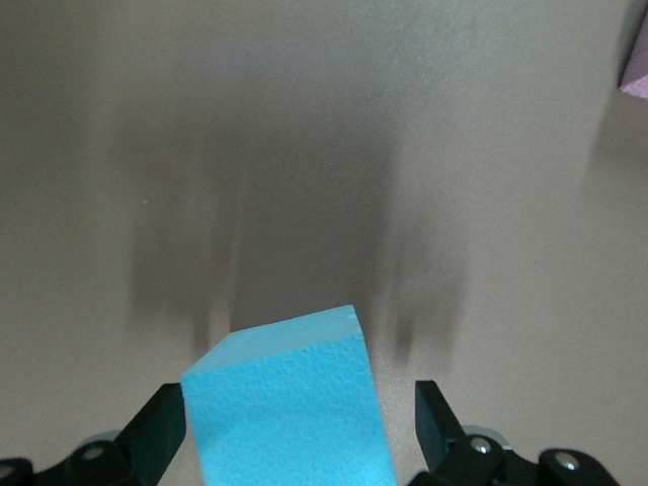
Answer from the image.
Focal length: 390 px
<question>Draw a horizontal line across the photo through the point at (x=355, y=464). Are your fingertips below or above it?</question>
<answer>Above.</answer>
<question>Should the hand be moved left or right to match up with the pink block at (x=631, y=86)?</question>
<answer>Right.</answer>
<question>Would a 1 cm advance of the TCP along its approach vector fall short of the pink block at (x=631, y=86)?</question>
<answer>Yep.</answer>
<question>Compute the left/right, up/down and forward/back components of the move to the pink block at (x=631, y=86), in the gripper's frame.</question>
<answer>Right 15 cm, up 13 cm, forward 3 cm.</answer>
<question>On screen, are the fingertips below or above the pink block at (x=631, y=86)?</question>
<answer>Below.</answer>
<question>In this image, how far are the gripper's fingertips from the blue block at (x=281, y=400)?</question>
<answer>5 cm.</answer>
